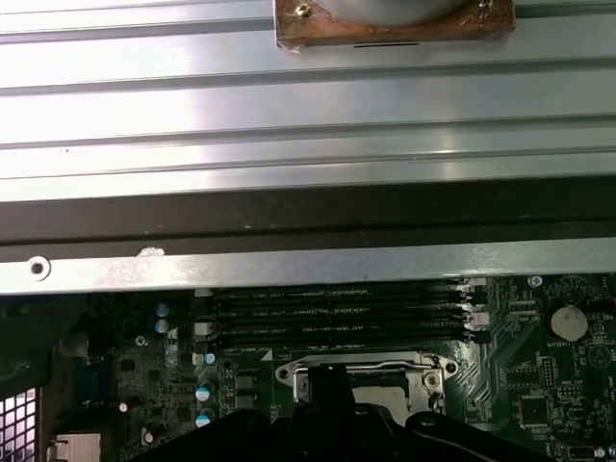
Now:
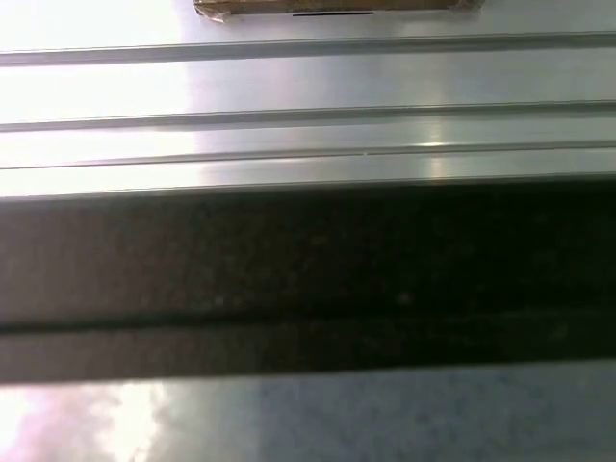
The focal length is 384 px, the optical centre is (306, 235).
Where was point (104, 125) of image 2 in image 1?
[202, 137]
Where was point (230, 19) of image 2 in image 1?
[304, 51]
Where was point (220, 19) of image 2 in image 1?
[297, 51]
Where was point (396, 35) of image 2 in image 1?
[437, 61]
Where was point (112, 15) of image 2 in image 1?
[207, 49]
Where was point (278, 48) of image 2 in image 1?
[342, 74]
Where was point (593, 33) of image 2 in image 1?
[601, 57]
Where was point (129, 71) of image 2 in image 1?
[222, 93]
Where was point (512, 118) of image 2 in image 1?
[534, 129]
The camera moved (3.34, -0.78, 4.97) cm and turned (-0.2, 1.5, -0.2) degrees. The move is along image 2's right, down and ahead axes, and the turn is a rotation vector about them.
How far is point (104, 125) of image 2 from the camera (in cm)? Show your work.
In image 1: (202, 137)
Lens distortion: small
Corrected for the turn = (202, 137) rotated by (0.2, -1.5, 0.2) degrees = (191, 134)
Shift in x = 191 - 104 = 87 px
Pixels from centre = 191 - 306 = -115 px
Depth = (focal length * move right - pixels from centre * move ahead) / shift = (384 * 3.34 - (-115) * 4.97) / 87 = (1282.56 - (-571.55)) / 87 = 1854.11 / 87 = 21.3 cm
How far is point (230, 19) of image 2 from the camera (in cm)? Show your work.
In image 1: (304, 51)
Lens distortion: small
Corrected for the turn = (304, 51) rotated by (0.2, -1.5, 0.2) degrees = (295, 49)
Shift in x = 295 - 230 = 65 px
Pixels from centre = 295 - 306 = -11 px
Depth = (focal length * move right - pixels from centre * move ahead) / shift = (384 * 3.34 - (-11) * 4.97) / 65 = (1282.56 - (-54.67)) / 65 = 1337.23 / 65 = 20.6 cm
